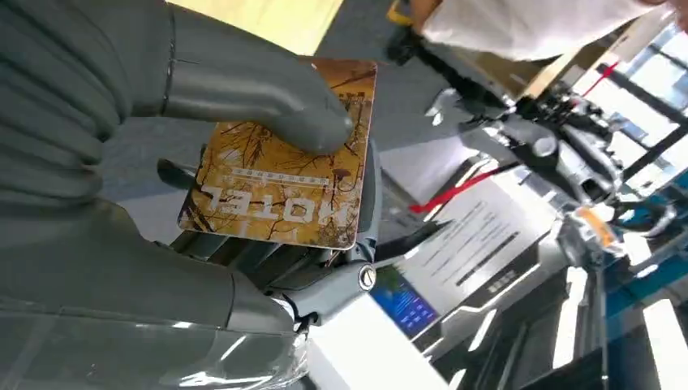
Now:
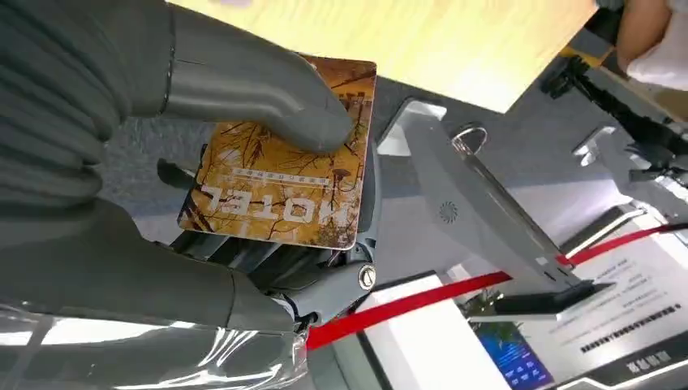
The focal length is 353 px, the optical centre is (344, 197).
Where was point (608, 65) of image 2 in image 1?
hidden
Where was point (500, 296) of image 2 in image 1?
hidden
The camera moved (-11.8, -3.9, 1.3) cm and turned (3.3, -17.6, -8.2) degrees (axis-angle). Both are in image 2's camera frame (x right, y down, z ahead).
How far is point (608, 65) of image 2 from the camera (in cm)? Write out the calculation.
Same point in image 1: hidden, so can't triangulate
Depth ≈ 219.6 cm
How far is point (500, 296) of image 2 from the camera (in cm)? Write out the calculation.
Same point in image 1: hidden, so can't triangulate
Depth ≈ 132.9 cm
